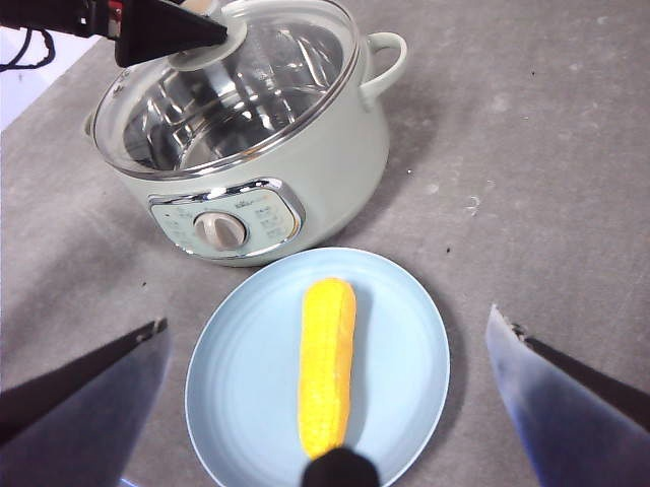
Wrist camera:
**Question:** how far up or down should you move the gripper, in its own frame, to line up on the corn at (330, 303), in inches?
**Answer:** 3.7 inches down

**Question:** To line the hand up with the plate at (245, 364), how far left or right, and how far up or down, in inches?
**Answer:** 2.8 inches to the left / 6.1 inches down

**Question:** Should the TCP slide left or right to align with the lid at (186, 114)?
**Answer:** left

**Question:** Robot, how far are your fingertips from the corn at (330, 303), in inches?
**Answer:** 8.2 inches

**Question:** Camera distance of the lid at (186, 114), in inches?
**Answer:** 18.8 inches

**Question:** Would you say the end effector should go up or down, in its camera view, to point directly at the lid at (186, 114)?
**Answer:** up

